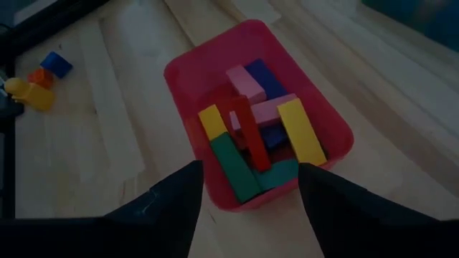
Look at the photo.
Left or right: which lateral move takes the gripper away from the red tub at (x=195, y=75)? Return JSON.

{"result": "right"}

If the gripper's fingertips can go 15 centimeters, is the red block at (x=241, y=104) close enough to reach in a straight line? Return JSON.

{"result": true}

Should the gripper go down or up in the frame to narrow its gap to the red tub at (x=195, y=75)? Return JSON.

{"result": "up"}

